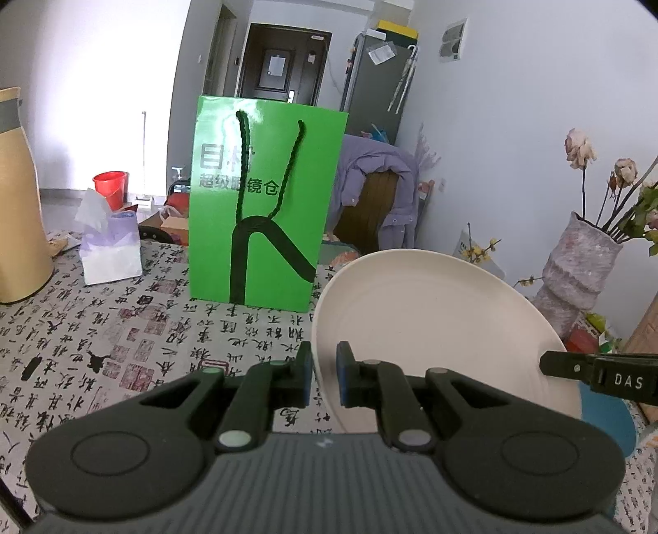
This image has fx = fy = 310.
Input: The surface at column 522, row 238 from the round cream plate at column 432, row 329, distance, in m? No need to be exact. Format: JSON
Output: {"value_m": 1.14}
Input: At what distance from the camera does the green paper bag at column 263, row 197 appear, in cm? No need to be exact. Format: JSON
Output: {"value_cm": 36}
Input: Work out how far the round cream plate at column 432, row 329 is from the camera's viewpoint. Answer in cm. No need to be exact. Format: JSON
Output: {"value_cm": 21}
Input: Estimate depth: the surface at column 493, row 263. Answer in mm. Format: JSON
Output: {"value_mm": 1218}
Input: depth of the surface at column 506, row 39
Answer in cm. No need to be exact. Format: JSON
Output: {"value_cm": 105}
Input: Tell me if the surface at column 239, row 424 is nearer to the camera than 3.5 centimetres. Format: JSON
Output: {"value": false}
